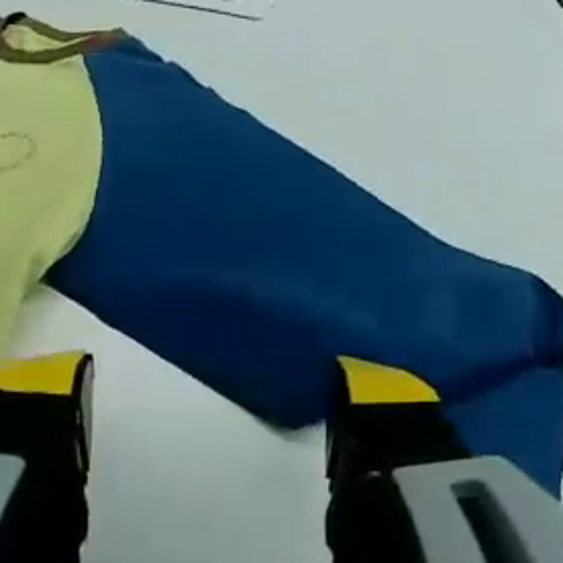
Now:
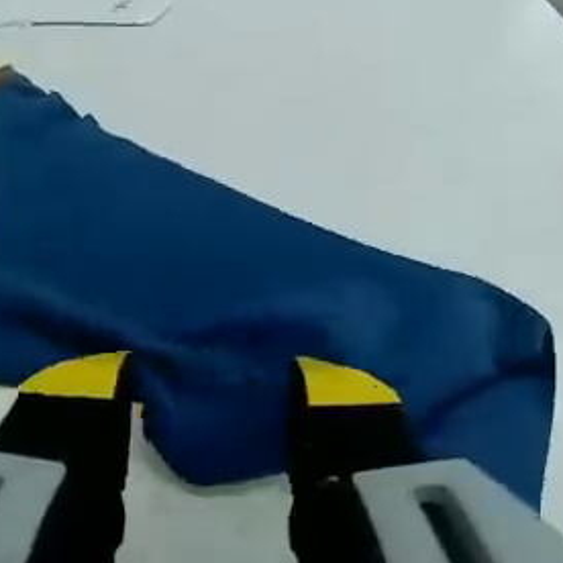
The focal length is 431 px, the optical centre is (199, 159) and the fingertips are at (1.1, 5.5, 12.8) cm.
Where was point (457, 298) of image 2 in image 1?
[506, 288]
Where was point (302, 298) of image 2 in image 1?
[377, 274]
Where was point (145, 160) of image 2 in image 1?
[262, 132]
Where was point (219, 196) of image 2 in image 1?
[323, 175]
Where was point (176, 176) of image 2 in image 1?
[289, 151]
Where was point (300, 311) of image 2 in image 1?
[373, 283]
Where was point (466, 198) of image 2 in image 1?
[518, 209]
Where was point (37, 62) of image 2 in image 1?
[148, 33]
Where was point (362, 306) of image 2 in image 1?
[423, 286]
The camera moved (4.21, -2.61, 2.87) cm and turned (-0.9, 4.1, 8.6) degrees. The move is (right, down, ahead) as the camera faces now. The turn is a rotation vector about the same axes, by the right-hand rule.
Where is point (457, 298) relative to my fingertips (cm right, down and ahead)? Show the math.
In image 1: (506, 288)
Lens distortion: too large to triangulate
Estimated depth ≈ 13.9 cm
Right of the camera ≈ 10.0 cm
Down from the camera ≈ 5.4 cm
Offset = (right, down, depth) − fingertips = (10.0, 5.4, 13.9) − (1.1, 5.5, 12.8) = (8.9, -0.1, 1.1) cm
Would the fingertips close on that exact spot? no
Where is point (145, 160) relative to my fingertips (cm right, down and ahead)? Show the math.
In image 1: (262, 132)
Lens distortion: small
With the camera's turn undone = (262, 132) rotated by (0.9, -4.1, -8.6) degrees = (226, 119)
Parallax in x = 226 − 145 = 81 px
Pixels from centre = 226 − 199 = 27 px
Depth = (focal length × move right − pixels from centre × move ahead) / parallax = (431 × 4.21 − 27 × 2.87) / 81 = (1814.51 − 77.49) / 81 = 1737.02 / 81 = 21.4 cm
Right of the camera = (x − centre x) × depth / focal length = (145 − 199) × 21.4 / 431 = -2.7 cm
Down from the camera = (y − centre y) × depth / focal length = (160 − 159) × 21.4 / 431 = 0.0 cm
Offset = (right, down, depth) − fingertips = (-2.7, 0.0, 21.4) − (1.1, 5.5, 12.8) = (-3.8, -5.5, 8.6) cm
Would the fingertips close on that exact spot? no
